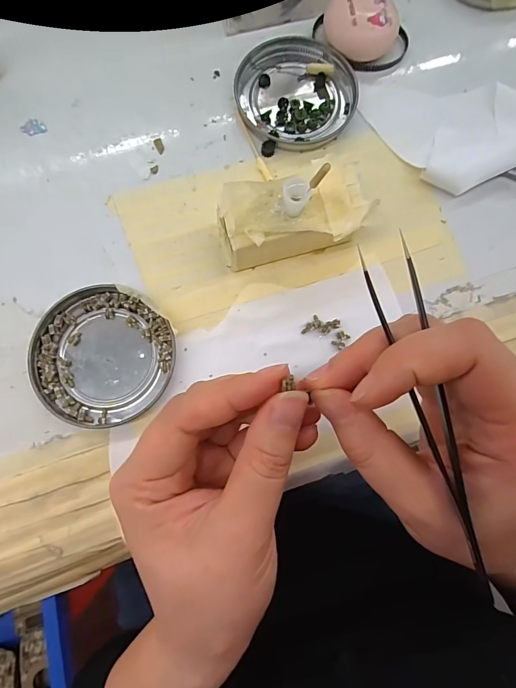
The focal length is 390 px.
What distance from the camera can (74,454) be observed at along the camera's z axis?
0.22 meters

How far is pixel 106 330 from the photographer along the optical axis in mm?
229

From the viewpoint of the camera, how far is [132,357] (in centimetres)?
22.7

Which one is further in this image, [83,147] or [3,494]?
[83,147]

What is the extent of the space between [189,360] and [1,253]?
135mm

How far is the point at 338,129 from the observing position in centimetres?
25.5

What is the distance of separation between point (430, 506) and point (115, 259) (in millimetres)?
210

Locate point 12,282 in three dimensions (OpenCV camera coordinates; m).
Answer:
(-0.149, -0.037, 0.234)

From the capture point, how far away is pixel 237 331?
23.0 cm

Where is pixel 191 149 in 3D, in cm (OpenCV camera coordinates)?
(-4.3, -12.7, 25.3)

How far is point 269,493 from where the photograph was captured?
0.459ft

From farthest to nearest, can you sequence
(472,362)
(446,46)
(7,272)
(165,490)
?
(446,46), (7,272), (165,490), (472,362)

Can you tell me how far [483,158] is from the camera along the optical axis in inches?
9.81

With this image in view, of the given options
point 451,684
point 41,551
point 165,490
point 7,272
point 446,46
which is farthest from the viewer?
point 446,46

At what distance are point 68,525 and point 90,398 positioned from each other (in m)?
0.07

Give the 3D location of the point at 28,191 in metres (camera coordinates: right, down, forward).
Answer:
(-0.146, -0.097, 0.245)

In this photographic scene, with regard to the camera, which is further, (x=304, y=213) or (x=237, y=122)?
(x=237, y=122)

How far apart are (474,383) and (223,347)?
0.14 m

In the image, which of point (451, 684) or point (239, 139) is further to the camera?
point (239, 139)

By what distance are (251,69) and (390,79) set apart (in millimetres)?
97

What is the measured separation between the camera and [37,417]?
0.22m

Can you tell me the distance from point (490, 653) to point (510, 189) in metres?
0.26

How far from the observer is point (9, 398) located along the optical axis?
22.2 centimetres
